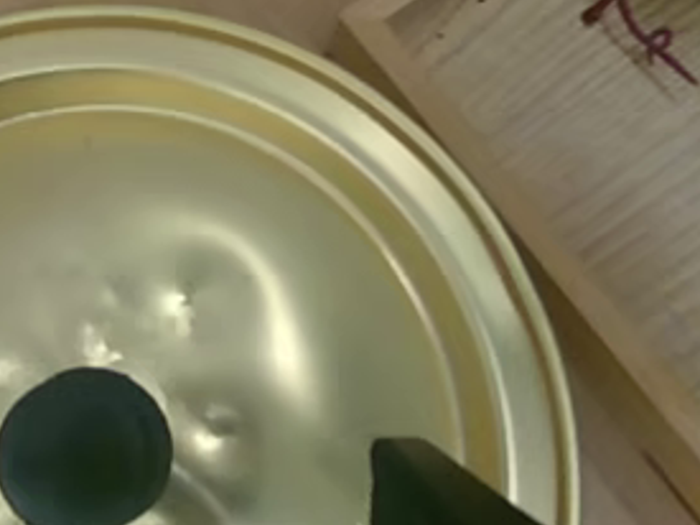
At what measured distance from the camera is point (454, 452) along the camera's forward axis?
185mm

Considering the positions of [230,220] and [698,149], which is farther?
[698,149]

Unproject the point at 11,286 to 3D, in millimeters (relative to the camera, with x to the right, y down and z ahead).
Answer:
(-63, 5, 177)

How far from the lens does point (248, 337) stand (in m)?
0.18

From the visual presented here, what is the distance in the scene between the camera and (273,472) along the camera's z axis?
0.574ft

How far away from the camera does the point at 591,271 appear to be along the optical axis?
0.26 meters

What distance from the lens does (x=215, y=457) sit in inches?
6.81

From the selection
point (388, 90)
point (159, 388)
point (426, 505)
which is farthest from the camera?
point (388, 90)

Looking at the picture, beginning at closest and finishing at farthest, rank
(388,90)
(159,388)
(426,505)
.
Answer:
(426,505), (159,388), (388,90)

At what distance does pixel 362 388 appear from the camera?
0.18 metres

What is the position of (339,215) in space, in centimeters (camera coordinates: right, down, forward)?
(-0.2, -0.9, 19.0)

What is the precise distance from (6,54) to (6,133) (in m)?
0.01

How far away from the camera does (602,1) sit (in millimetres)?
266

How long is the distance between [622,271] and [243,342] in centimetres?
11.8

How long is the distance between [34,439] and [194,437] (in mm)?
34

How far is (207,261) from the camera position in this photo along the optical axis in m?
0.18

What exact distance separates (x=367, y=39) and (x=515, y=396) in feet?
0.34

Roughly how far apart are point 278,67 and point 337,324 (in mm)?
50

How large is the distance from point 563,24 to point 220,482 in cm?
16.1

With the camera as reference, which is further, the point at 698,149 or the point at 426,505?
the point at 698,149

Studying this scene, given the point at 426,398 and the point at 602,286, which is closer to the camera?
the point at 426,398

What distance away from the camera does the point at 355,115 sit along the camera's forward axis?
0.19 metres

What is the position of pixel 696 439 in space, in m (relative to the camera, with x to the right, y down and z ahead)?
(0.076, 0.040, 0.238)
